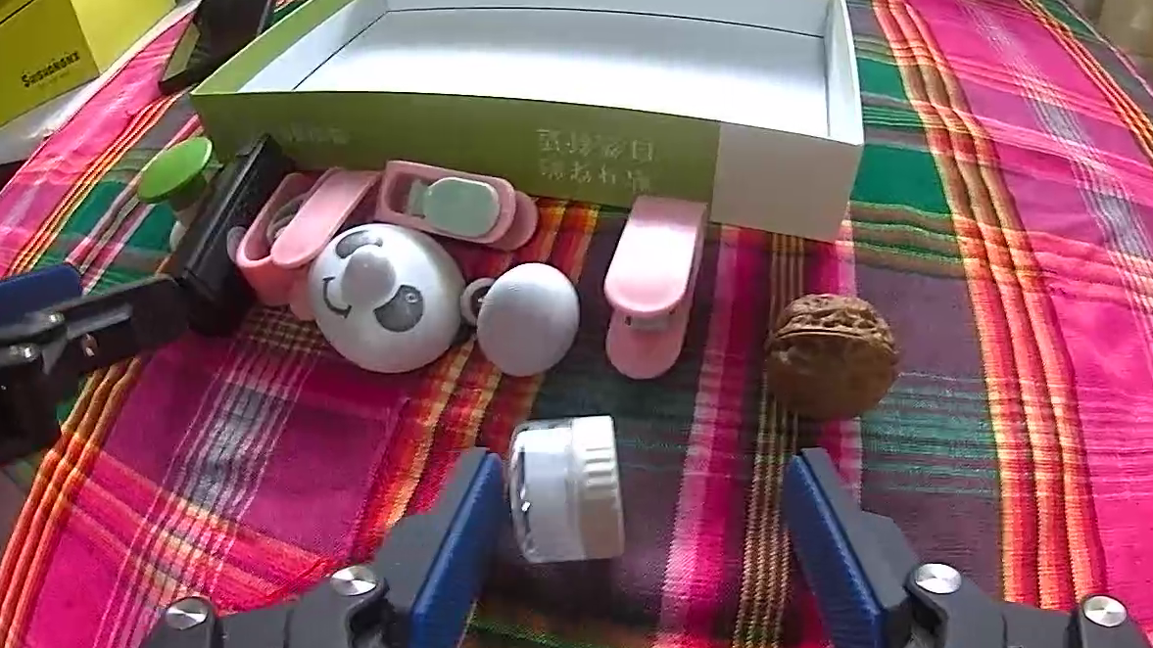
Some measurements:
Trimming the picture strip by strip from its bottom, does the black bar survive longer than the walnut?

Yes

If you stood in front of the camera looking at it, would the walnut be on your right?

No

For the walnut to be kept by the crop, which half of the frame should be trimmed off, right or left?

Left

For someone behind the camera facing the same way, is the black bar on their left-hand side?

Yes

